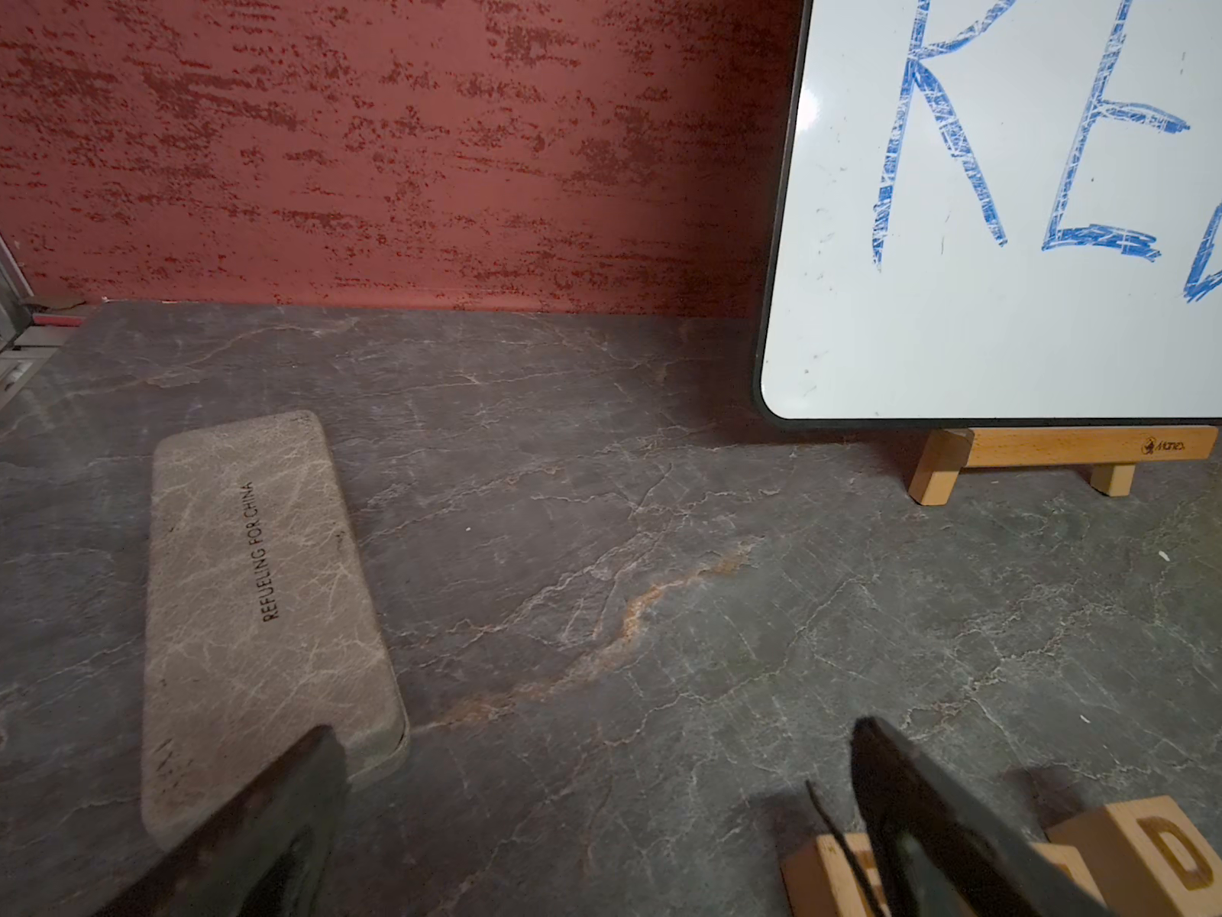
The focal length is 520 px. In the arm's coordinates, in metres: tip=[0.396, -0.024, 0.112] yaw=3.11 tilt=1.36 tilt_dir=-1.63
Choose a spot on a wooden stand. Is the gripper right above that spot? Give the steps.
Wooden stand: at (992, 447)
Spot straight below the gripper: (552, 900)
Error right in the image ~ 0.224 m
Error up in the image ~ 0.178 m
Image right, in the arm's axes = (cos(yaw), sin(yaw)) = (cos(3.11), sin(3.11)) = (-1.000, 0.032)
Image up, in the arm's axes = (-sin(yaw), cos(yaw)) = (-0.032, -1.000)
Move = error right * image right + error up * image up = 0.224 * (-1.000, 0.032) + 0.178 * (-0.032, -1.000) = (-0.230, -0.171) m
Target = tip + move = (0.396, -0.024) + (-0.230, -0.171) = (0.166, -0.195) m
Distance to move = sqrt((-0.230)**2 + (-0.171)**2) = 0.287 m
Lined up (within 0.02 m)? 0.287 >= 0.02, so no
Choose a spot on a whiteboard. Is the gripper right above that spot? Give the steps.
Whiteboard: at (1058, 208)
Spot straight below the gripper: (552, 900)
Error right in the image ~ 0.239 m
Error up in the image ~ 0.246 m
Image right, in the arm's axes = (cos(yaw), sin(yaw)) = (cos(3.11), sin(3.11)) = (-1.000, 0.032)
Image up, in the arm's axes = (-sin(yaw), cos(yaw)) = (-0.032, -1.000)
Move = error right * image right + error up * image up = 0.239 * (-1.000, 0.032) + 0.246 * (-0.032, -1.000) = (-0.247, -0.238) m
Target = tip + move = (0.396, -0.024) + (-0.247, -0.238) = (0.149, -0.262) m
Distance to move = sqrt((-0.247)**2 + (-0.238)**2) = 0.343 m
Lined up (within 0.02 m)? 0.343 >= 0.02, so no
